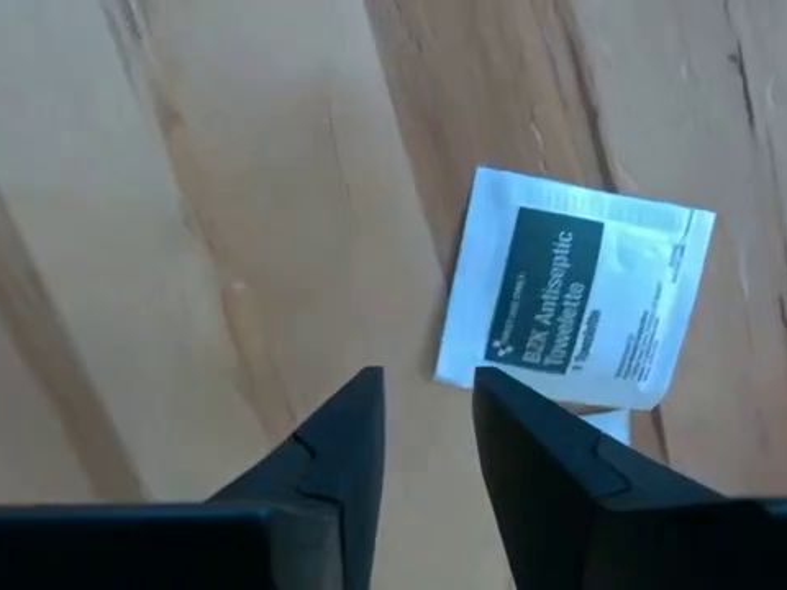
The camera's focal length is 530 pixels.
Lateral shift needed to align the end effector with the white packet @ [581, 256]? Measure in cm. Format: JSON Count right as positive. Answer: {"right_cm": 3.9}
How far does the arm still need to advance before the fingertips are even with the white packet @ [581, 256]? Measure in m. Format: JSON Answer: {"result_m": 0.030}
